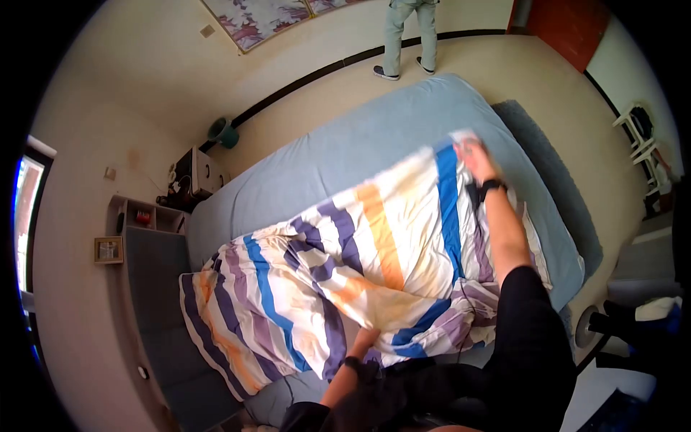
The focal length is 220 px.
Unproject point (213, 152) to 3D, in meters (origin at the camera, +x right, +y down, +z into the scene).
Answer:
(-1.265, -0.718, 1.637)

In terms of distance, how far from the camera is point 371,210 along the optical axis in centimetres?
83.1

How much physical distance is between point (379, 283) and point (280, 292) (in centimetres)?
40.1

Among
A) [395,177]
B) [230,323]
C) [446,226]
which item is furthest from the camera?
[230,323]

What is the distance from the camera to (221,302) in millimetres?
912

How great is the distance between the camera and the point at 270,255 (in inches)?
36.96

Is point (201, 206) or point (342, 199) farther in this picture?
point (201, 206)

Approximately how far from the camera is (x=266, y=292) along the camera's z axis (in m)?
0.89

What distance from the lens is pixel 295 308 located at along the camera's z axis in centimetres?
80.1

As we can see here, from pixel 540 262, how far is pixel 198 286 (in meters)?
1.69

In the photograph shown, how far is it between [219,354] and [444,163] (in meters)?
1.30

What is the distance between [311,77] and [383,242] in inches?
67.40

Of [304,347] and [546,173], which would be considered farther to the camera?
[546,173]

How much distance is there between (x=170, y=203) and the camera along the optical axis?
1.16m

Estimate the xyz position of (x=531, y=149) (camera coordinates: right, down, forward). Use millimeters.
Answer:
(1508, -690, 1309)

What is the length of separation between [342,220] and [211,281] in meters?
0.79

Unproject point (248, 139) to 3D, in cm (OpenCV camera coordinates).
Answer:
(-98.5, -87.8, 180.8)

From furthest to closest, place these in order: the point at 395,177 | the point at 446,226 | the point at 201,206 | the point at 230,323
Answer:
1. the point at 201,206
2. the point at 230,323
3. the point at 446,226
4. the point at 395,177

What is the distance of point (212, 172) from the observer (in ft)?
4.49

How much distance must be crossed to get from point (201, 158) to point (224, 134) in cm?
38.7

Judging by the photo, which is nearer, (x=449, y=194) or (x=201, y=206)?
(x=449, y=194)

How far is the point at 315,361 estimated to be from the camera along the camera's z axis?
0.72 meters

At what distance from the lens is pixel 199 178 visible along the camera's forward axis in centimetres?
122.0
